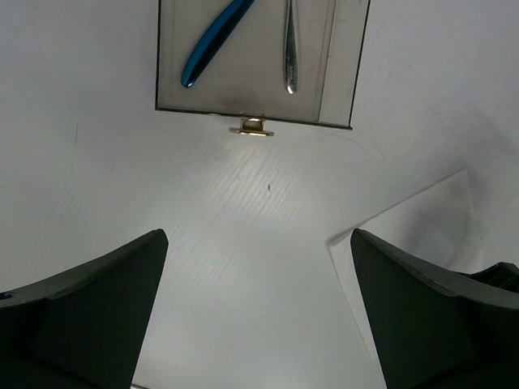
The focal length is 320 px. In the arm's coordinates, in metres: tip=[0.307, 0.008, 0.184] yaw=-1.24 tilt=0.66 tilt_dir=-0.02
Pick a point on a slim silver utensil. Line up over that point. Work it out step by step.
Slim silver utensil: pixel (290, 49)
Going straight down, the gripper lands at: (214, 170)
Offset right in the picture ≈ 0.075 m
Offset up in the picture ≈ 0.113 m
Picture right, in the arm's axes = (cos(yaw), sin(yaw)) = (cos(-1.24), sin(-1.24)) = (0.325, -0.946)
Picture up, in the arm's axes = (-sin(yaw), cos(yaw)) = (0.946, 0.325)
Move = offset right * picture right + offset up * picture up = 0.075 * (0.325, -0.946) + 0.113 * (0.946, 0.325) = (0.131, -0.034) m
New position = tip + move = (0.307, 0.008) + (0.131, -0.034) = (0.438, -0.026) m
Distance to move = sqrt(0.131^2 + (-0.034)^2) = 0.135 m
Lined up before moving (within 0.02 m)? 0.135 >= 0.02, so no
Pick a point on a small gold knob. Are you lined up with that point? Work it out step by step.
Small gold knob: pixel (250, 127)
Going straight down, the gripper lands at: (214, 170)
Offset right in the picture ≈ 0.028 m
Offset up in the picture ≈ 0.043 m
Picture right, in the arm's axes = (cos(yaw), sin(yaw)) = (cos(-1.24), sin(-1.24)) = (0.325, -0.946)
Picture up, in the arm's axes = (-sin(yaw), cos(yaw)) = (0.946, 0.325)
Move = offset right * picture right + offset up * picture up = 0.028 * (0.325, -0.946) + 0.043 * (0.946, 0.325) = (0.050, -0.013) m
New position = tip + move = (0.307, 0.008) + (0.050, -0.013) = (0.357, -0.005) m
Distance to move = sqrt(0.050^2 + (-0.013)^2) = 0.052 m
Lined up (within 0.02 m)? 0.052 >= 0.02, so no
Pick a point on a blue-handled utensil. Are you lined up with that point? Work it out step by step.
Blue-handled utensil: pixel (213, 44)
Going straight down, the gripper lands at: (214, 170)
Offset right in the picture ≈ 0.003 m
Offset up in the picture ≈ 0.113 m
Picture right, in the arm's axes = (cos(yaw), sin(yaw)) = (cos(-1.24), sin(-1.24)) = (0.325, -0.946)
Picture up, in the arm's axes = (-sin(yaw), cos(yaw)) = (0.946, 0.325)
Move = offset right * picture right + offset up * picture up = 0.003 * (0.325, -0.946) + 0.113 * (0.946, 0.325) = (0.108, 0.034) m
New position = tip + move = (0.307, 0.008) + (0.108, 0.034) = (0.415, 0.042) m
Distance to move = sqrt(0.108^2 + 0.034^2) = 0.113 m
Lined up (within 0.02 m)? 0.113 >= 0.02, so no
